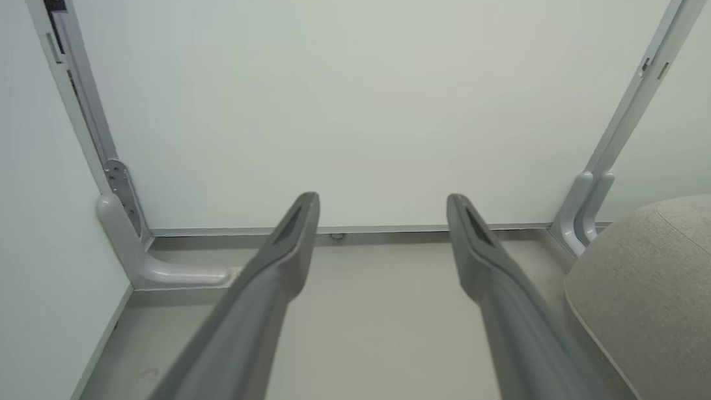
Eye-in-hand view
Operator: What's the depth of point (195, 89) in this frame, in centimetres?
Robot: Looks like 49.8 centimetres.
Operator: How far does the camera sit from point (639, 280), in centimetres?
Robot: 42.1 centimetres, roughly.
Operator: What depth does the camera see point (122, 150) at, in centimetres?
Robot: 54.5 centimetres.
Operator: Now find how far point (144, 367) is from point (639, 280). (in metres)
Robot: They're about 0.765 metres apart.
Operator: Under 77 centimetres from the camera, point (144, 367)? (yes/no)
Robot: yes
